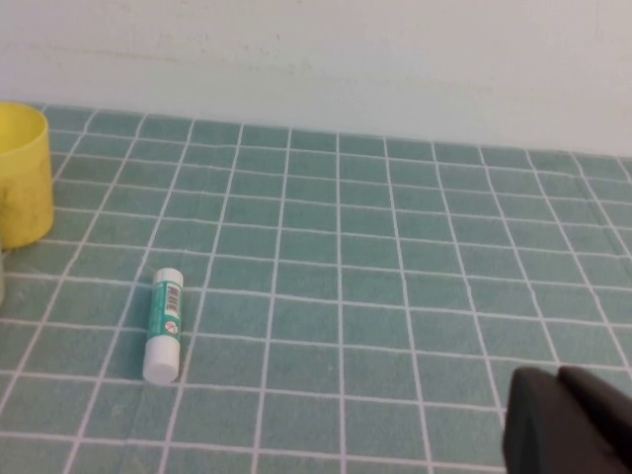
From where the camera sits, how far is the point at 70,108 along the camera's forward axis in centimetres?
58.7

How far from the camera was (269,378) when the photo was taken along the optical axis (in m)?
0.373

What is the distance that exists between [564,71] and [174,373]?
0.468 meters

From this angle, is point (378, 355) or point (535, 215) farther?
point (535, 215)

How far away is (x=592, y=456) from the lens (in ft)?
0.267

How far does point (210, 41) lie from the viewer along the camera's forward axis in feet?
1.812

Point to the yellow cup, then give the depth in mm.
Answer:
(22, 173), 399 mm

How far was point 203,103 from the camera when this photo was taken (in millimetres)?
591

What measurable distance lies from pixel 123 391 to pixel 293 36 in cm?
35.5

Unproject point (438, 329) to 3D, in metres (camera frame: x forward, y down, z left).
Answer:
(0.422, 0.060, -0.092)

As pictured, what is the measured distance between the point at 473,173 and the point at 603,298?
176 millimetres

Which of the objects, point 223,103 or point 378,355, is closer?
point 378,355

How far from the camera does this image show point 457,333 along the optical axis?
42.1 cm

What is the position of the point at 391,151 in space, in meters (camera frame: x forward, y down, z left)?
(0.599, -0.094, -0.083)

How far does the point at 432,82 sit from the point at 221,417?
391 mm

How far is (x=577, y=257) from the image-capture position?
0.500 m

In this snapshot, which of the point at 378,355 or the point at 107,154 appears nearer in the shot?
the point at 378,355

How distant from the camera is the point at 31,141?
43.4 cm

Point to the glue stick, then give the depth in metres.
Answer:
[164,323], 0.372 metres
